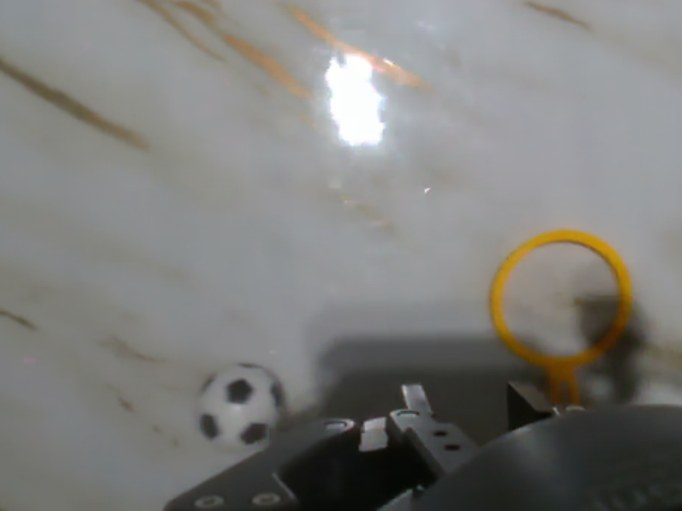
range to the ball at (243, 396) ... 10.5 in
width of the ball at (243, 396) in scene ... 1.3 in
